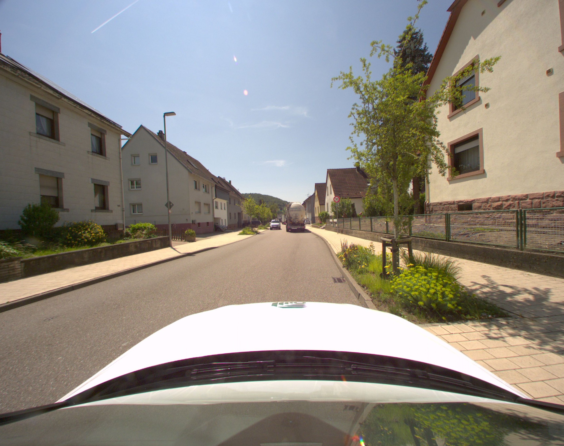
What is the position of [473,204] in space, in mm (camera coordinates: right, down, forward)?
(7664, -688, 8615)

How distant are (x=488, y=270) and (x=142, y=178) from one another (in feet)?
92.6

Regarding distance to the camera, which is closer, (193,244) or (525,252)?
(525,252)

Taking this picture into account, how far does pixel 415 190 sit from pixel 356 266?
18384 millimetres

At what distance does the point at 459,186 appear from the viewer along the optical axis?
30.5ft

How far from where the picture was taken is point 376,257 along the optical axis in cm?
616

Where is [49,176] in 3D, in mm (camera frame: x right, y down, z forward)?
(-10668, -1998, 9515)

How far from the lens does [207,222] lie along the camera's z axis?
28.7 meters

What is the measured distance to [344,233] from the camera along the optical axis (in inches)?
713

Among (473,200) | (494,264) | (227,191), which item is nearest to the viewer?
(494,264)

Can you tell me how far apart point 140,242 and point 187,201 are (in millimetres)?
13600

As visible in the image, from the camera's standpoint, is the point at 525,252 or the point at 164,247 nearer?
the point at 525,252

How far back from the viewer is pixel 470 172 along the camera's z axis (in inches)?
341

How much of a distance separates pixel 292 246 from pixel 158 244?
7.62m

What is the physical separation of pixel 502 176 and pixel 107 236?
16.3m

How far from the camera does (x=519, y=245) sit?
15.5ft

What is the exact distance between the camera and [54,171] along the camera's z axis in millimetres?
9630

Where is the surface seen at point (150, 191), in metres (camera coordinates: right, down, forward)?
(-15.01, -3.27, 23.31)

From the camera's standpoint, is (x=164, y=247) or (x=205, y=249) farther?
(x=164, y=247)

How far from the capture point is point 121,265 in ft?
24.1

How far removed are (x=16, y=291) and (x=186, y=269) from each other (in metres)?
3.47

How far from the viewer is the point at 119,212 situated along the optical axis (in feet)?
43.4

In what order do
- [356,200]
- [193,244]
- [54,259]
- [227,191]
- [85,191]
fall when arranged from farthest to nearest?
1. [227,191]
2. [356,200]
3. [193,244]
4. [85,191]
5. [54,259]
